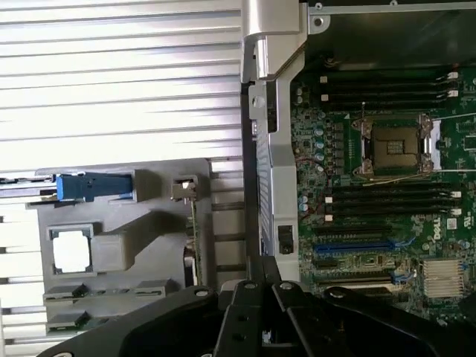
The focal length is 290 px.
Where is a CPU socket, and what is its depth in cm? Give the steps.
Pixel: (396, 144)
Endpoints: (361, 147), (431, 145)
Size in the image = sqrt((431 - 361)**2 + (147 - 145)**2) = 70 px
Actual size ~ 8.2 cm
Depth = focal length * actual size / size in the image = 290 * 8.2 / 70 = 34.0 cm
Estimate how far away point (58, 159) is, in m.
0.36
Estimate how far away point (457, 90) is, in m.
0.33
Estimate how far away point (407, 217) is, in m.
0.35
